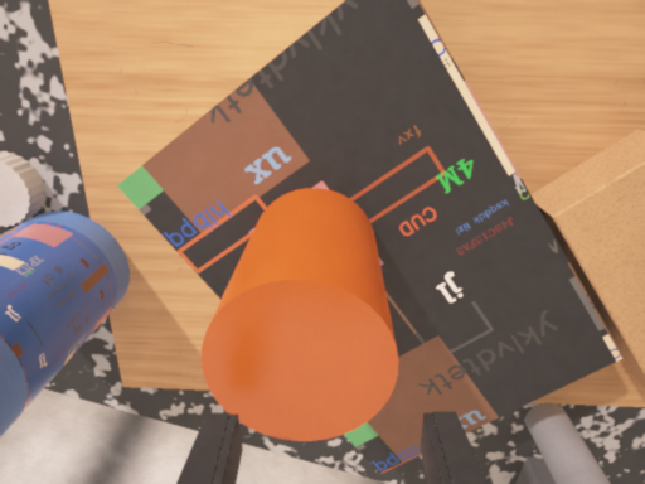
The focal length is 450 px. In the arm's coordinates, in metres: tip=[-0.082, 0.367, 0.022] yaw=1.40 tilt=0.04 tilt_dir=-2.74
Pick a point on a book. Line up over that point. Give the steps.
Book: pixel (422, 206)
Spot straight below the gripper: (331, 401)
Offset right in the picture ≈ 0.037 m
Offset up in the picture ≈ 0.031 m
Picture right, in the arm's axes = (cos(yaw), sin(yaw)) = (cos(1.40), sin(1.40)) = (0.170, 0.985)
Picture up, in the arm's axes = (-sin(yaw), cos(yaw)) = (-0.985, 0.170)
Move = offset right × picture right + offset up × picture up = 0.037 × (0.170, 0.985) + 0.031 × (-0.985, 0.170) = (-0.024, 0.042) m
Goal = tip + move = (-0.082, 0.367) + (-0.024, 0.042) = (-0.106, 0.409) m
Distance to move = √((-0.024)² + 0.042²) = 0.048 m
Lined up before moving (within 0.02 m)? 0.048 ≥ 0.02, so no
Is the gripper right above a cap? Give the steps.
Cap: pixel (19, 189)
Spot straight below the gripper: (331, 401)
Offset right in the picture ≈ -0.147 m
Offset up in the picture ≈ 0.034 m
Picture right, in the arm's axes = (cos(yaw), sin(yaw)) = (cos(1.40), sin(1.40)) = (0.170, 0.985)
Picture up, in the arm's axes = (-sin(yaw), cos(yaw)) = (-0.985, 0.170)
Move = offset right × picture right + offset up × picture up = -0.147 × (0.170, 0.985) + 0.034 × (-0.985, 0.170) = (-0.058, -0.139) m
Goal = tip + move = (-0.082, 0.367) + (-0.058, -0.139) = (-0.140, 0.228) m
Distance to move = √((-0.058)² + (-0.139)²) = 0.151 m
Lined up (within 0.02 m)? 0.151 ≥ 0.02, so no
